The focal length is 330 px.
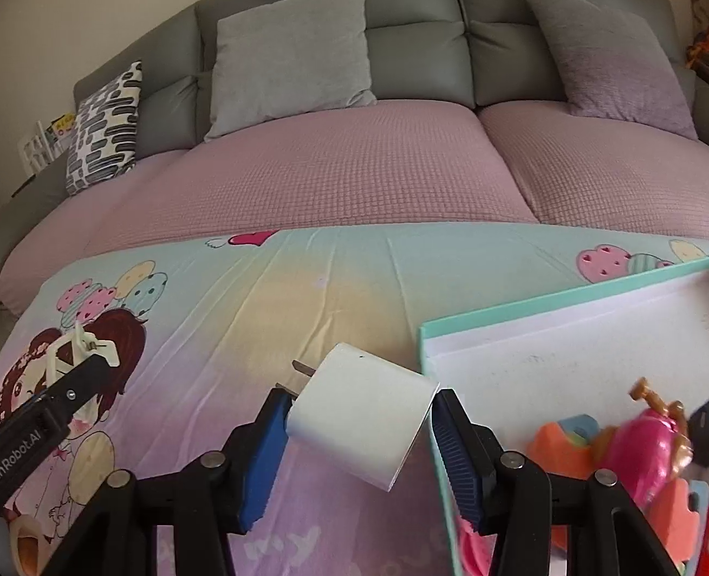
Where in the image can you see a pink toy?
(639, 446)

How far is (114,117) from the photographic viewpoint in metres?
0.72

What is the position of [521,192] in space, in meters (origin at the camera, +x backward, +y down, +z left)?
(-0.382, -0.126, -0.215)

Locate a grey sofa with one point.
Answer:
(407, 51)

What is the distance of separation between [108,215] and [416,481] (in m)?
0.75

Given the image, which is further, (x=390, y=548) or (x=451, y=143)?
(x=451, y=143)

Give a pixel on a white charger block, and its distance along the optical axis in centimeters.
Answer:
(360, 414), 10.1 centimeters

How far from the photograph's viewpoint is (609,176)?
1.039ft

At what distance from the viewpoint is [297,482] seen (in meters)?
0.15

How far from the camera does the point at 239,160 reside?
51.0cm

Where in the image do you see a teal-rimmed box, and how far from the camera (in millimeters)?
(558, 303), 172 millimeters

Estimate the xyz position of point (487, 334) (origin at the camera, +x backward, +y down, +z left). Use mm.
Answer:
(-182, 26, -78)

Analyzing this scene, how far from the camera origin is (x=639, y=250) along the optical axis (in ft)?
0.71

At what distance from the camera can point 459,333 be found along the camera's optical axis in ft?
0.59

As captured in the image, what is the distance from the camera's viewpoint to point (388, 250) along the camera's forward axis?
0.27 metres

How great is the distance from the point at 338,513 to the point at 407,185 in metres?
0.33

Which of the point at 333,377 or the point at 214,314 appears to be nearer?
the point at 333,377

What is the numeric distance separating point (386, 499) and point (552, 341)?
13.3cm

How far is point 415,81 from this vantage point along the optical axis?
26.33 inches

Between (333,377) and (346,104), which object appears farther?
(346,104)

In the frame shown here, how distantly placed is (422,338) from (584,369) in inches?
4.08
